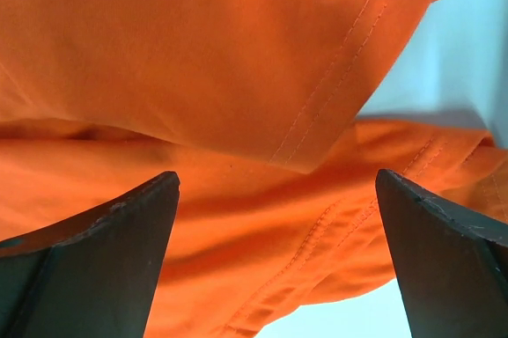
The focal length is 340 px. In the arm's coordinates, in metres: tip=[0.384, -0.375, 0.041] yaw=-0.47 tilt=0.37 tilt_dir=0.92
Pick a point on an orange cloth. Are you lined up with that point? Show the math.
Orange cloth: at (216, 53)
Where the gripper would land: (273, 173)
Gap right in the image ≈ -0.020 m
Gap up in the image ≈ 0.051 m
Image right, in the arm's axes = (cos(yaw), sin(yaw)) = (cos(-0.47), sin(-0.47)) = (0.892, -0.453)
Image up, in the arm's axes = (-sin(yaw), cos(yaw)) = (0.453, 0.892)
Move = gap right × image right + gap up × image up = -0.020 × (0.892, -0.453) + 0.051 × (0.453, 0.892) = (0.005, 0.055) m
New position = tip + move = (0.384, -0.375) + (0.005, 0.055) = (0.389, -0.320) m
Length of the move = √(0.005² + 0.055²) = 0.055 m
Lined up (within 0.02 m)? 0.055 ≥ 0.02, so no
